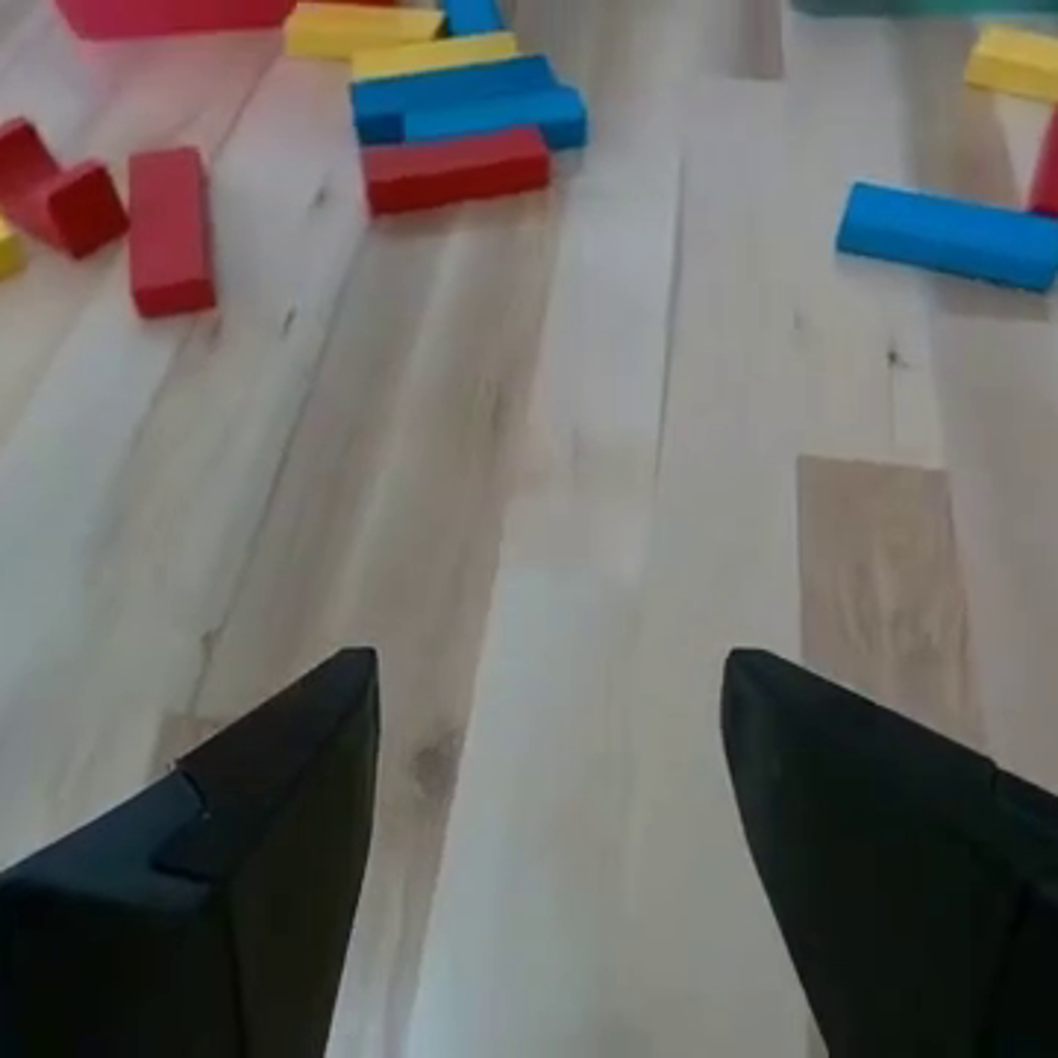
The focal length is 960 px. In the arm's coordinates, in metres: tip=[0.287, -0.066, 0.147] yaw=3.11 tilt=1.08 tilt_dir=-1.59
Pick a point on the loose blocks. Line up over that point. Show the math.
Loose blocks: pixel (454, 133)
Going straight down, the gripper lands at: (520, 1034)
Gap right in the image ≈ -0.016 m
Gap up in the image ≈ 0.331 m
Image right, in the arm's axes = (cos(yaw), sin(yaw)) = (cos(3.11), sin(3.11)) = (-1.000, 0.032)
Image up, in the arm's axes = (-sin(yaw), cos(yaw)) = (-0.032, -1.000)
Move = gap right × image right + gap up × image up = -0.016 × (-1.000, 0.032) + 0.331 × (-0.032, -1.000) = (0.005, -0.332) m
Target = tip + move = (0.287, -0.066) + (0.005, -0.332) = (0.292, -0.398) m
Distance to move = √(0.005² + (-0.332)²) = 0.332 m
Lined up already (within 0.02 m)? 0.332 ≥ 0.02, so no
